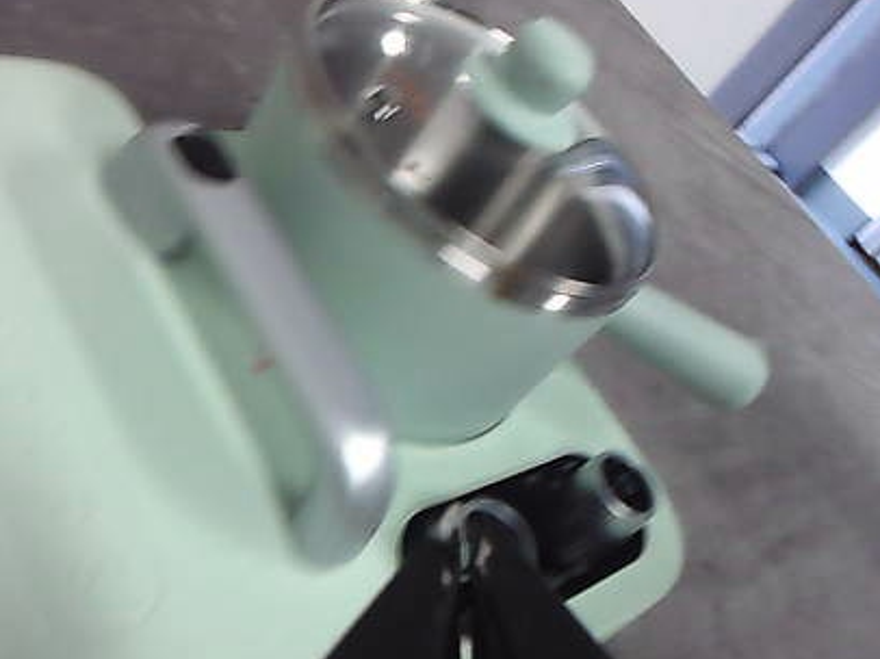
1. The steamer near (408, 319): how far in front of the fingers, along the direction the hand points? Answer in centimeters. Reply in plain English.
The along-axis distance from the fingertips to the steamer near (408, 319) works out to 19.9 centimetres.
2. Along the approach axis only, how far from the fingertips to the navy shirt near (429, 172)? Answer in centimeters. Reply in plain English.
I can't see the navy shirt here.
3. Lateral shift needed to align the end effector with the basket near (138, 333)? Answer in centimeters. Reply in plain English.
I can't find the basket in this picture.
